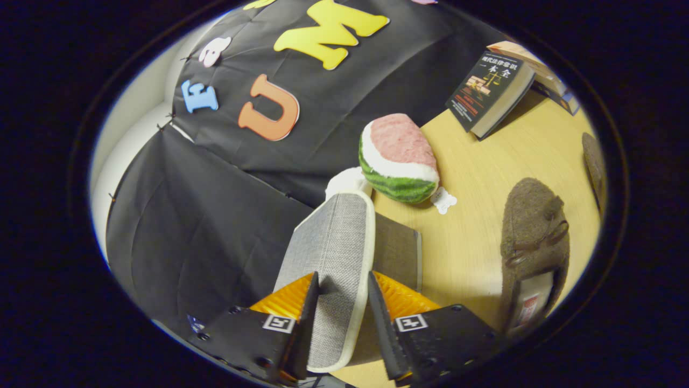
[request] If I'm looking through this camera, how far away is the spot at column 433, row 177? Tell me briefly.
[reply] Depth: 25.4 cm.
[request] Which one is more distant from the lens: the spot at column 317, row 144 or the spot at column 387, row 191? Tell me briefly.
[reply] It's the spot at column 317, row 144.
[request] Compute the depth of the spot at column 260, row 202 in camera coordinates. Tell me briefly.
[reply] Estimated at 89.5 cm.
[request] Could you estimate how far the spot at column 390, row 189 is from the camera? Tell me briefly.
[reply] Roughly 30.6 cm.
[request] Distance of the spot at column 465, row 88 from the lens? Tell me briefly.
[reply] About 25.1 cm.
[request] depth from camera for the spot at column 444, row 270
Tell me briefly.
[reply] Roughly 21.5 cm.
